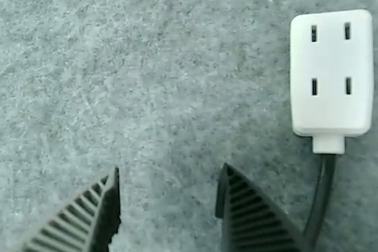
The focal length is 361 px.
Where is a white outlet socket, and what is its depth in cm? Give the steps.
Position in the image: (330, 72)
Edges: (331, 12), (331, 153)
Span in the image = 153 − 12 = 141 px
True span ≈ 5.6 cm
Distance = focal length × true span ÷ span in the image = 361 × 5.6 ÷ 141 = 14.3 cm
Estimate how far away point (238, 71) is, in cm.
17.4
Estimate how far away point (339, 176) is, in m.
0.15
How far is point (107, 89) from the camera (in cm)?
19.0
